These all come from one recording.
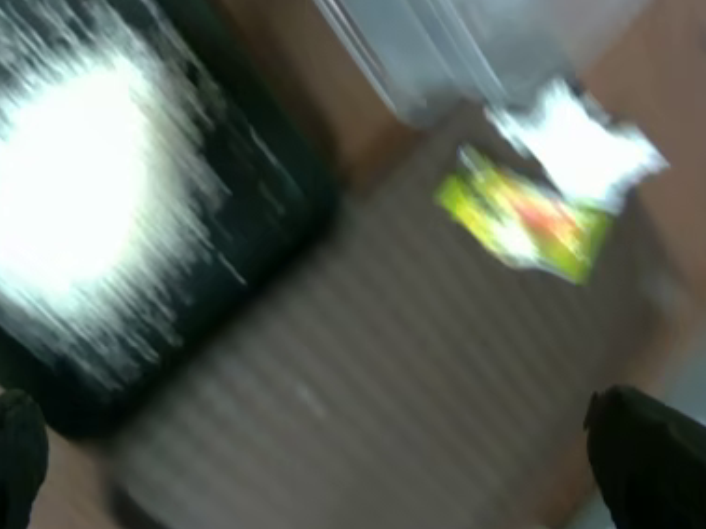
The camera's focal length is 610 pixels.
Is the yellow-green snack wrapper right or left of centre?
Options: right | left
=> right
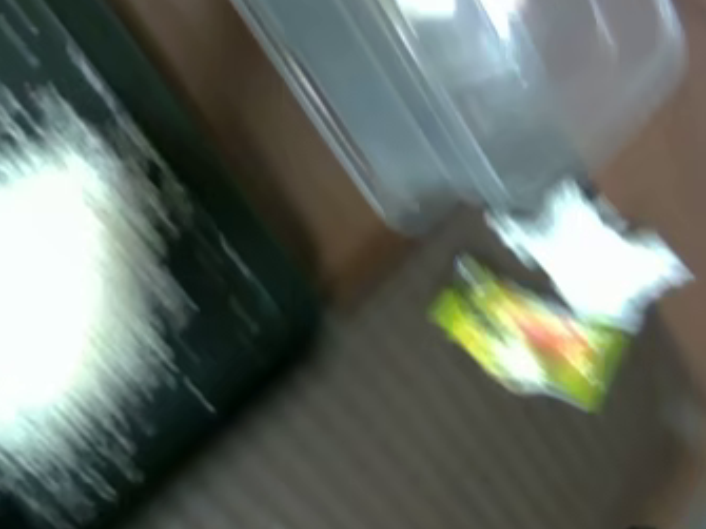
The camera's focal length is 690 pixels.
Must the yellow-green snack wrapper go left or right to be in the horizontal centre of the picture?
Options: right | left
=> left
